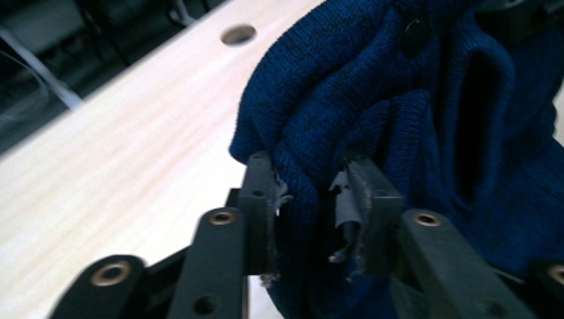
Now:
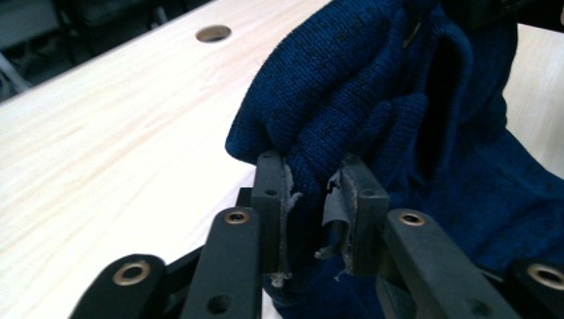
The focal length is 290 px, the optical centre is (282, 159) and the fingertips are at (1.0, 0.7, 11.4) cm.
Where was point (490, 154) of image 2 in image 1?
[536, 170]
